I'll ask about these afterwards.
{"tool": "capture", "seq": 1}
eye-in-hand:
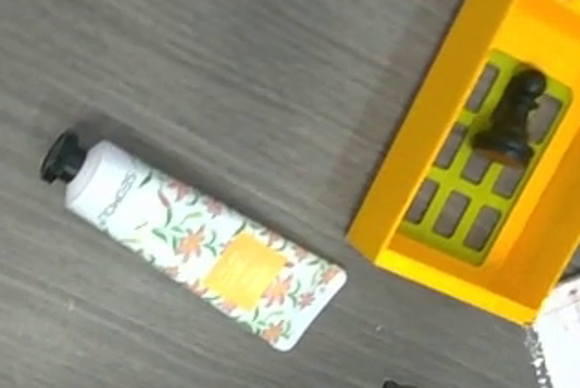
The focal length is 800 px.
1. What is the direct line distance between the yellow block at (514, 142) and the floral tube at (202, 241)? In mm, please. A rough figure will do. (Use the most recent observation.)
Approx. 110 millimetres
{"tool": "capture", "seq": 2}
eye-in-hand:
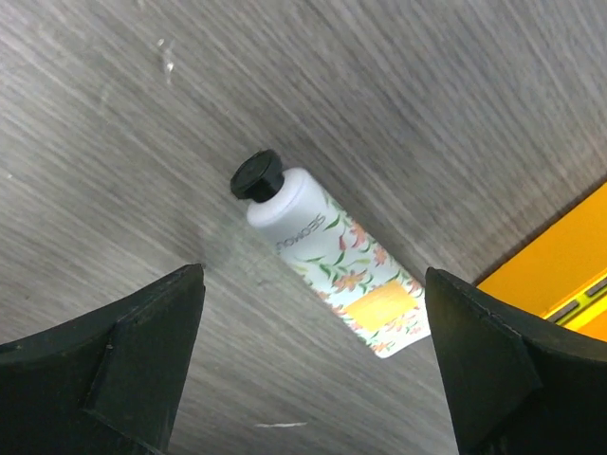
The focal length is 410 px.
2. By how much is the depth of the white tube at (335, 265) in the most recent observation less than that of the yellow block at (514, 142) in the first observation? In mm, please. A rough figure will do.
124 millimetres
